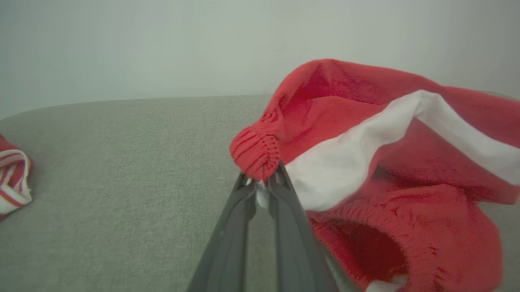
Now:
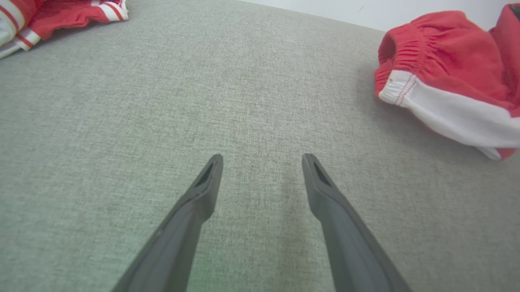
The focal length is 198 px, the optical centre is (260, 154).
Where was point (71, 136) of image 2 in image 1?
out of view
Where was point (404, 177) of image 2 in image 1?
out of view
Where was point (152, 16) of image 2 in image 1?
[64, 183]
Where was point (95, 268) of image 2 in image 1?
out of view
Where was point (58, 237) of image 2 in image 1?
out of view
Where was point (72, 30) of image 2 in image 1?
out of view
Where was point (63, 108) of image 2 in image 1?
out of view
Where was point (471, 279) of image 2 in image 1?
out of view
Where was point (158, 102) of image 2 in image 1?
out of view
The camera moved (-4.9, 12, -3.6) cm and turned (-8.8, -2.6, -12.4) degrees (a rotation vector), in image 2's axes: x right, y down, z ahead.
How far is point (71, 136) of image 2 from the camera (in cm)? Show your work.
Match in image 1: out of view, so can't triangulate
Depth by eye ≈ 12.1 cm
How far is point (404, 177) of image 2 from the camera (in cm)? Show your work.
Match in image 1: out of view, so can't triangulate
Depth by eye ≈ 14.0 cm
